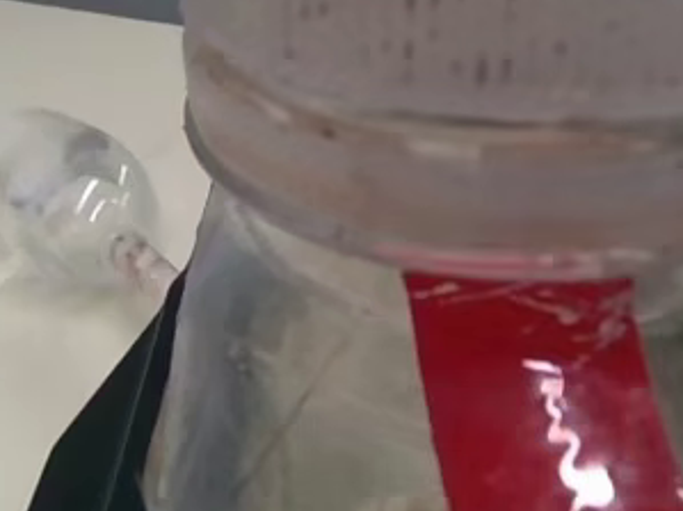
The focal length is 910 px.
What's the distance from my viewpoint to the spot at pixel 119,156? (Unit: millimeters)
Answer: 375 mm from the camera.
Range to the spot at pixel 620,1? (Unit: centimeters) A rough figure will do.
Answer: Estimated at 6 cm.
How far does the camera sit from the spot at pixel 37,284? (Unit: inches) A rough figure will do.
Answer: I'd estimate 16 in.
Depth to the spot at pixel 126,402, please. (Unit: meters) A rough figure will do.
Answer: About 0.07 m from the camera.
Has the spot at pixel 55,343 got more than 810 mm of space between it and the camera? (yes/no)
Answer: No.
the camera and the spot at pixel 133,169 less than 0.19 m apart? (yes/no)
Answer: No.
